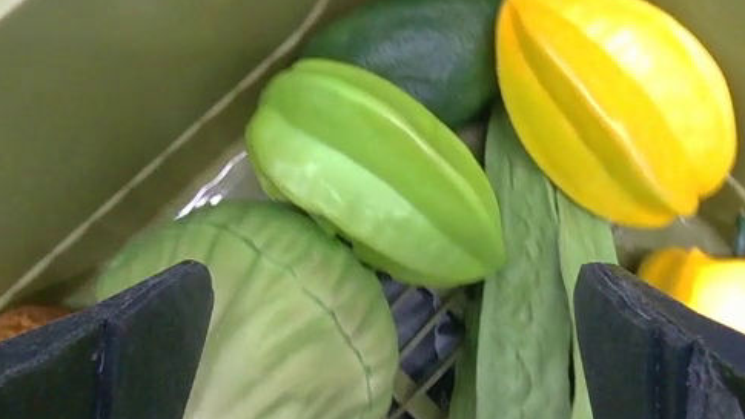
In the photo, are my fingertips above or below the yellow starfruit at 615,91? below
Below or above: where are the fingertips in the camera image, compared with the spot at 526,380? above
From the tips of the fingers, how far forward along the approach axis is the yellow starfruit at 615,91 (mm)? 74 mm
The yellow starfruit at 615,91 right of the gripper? yes
